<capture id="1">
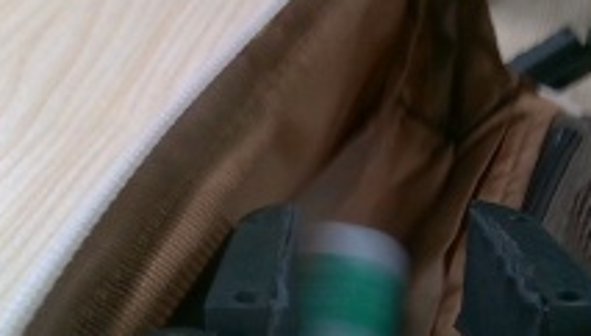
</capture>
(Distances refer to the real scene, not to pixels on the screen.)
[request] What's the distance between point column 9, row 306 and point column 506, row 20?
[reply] About 24.7 centimeters
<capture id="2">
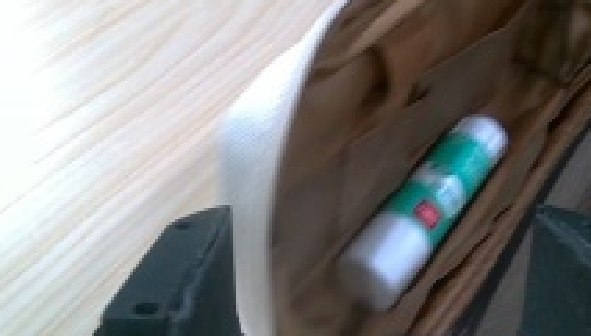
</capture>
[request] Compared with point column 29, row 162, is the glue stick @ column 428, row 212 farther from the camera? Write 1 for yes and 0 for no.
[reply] 0
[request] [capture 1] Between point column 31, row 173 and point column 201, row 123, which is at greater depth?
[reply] Point column 31, row 173
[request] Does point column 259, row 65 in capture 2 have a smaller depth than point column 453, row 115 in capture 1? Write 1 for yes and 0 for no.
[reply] 0
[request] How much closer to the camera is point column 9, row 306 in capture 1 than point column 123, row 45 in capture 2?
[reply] 12.5 centimeters
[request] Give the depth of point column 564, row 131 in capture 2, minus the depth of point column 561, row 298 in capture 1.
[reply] 16.8 centimeters
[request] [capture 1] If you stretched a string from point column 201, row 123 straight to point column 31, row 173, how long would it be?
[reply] About 15.2 centimeters
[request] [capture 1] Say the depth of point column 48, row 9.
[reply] About 30.3 centimeters
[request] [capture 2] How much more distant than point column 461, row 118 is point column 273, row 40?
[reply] About 8.4 centimeters
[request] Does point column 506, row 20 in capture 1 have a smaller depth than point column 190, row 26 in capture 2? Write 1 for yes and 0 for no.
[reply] 1
